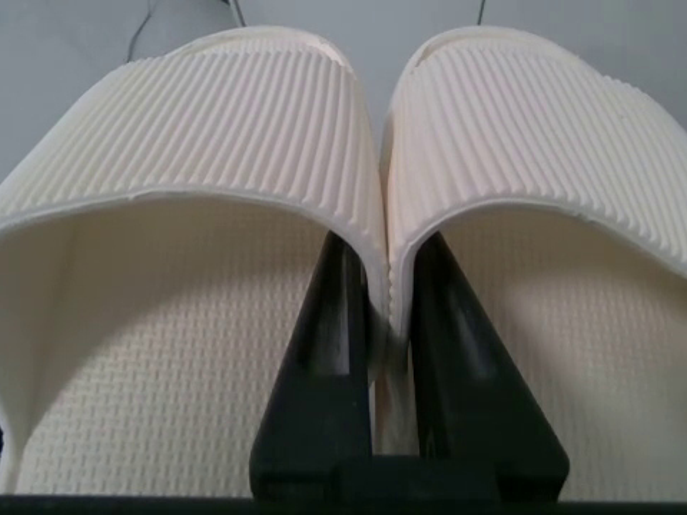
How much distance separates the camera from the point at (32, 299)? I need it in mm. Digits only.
125
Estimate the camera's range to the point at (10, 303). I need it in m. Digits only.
0.120
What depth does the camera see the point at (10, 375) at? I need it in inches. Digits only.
4.7
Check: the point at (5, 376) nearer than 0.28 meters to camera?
Yes
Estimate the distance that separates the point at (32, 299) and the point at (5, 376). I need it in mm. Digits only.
20
